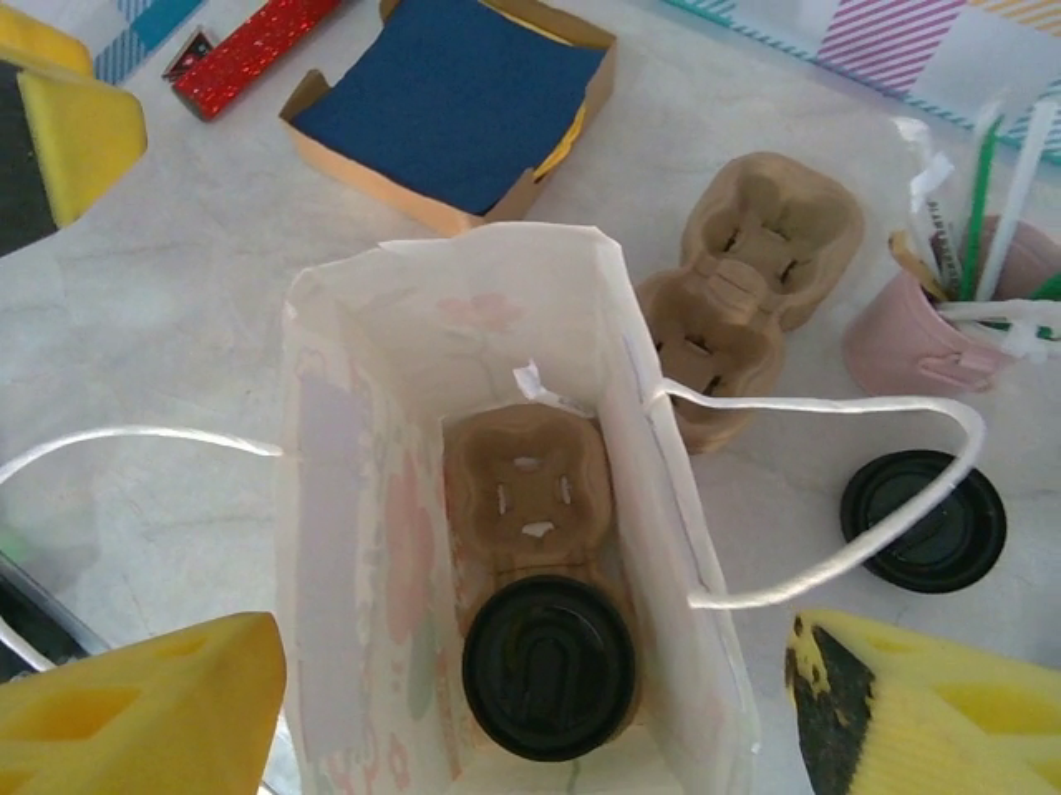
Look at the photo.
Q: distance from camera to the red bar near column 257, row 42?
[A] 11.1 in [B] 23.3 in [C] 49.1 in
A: B
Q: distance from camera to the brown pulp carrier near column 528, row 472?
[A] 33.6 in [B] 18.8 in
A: B
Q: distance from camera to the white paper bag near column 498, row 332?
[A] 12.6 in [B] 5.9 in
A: A
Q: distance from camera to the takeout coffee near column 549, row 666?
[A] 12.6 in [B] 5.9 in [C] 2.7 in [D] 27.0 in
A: A
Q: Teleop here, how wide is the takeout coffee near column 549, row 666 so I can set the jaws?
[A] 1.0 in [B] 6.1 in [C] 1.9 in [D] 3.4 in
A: D
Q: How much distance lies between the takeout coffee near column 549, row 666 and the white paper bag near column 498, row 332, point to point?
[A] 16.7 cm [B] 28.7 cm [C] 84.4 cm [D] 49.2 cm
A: A
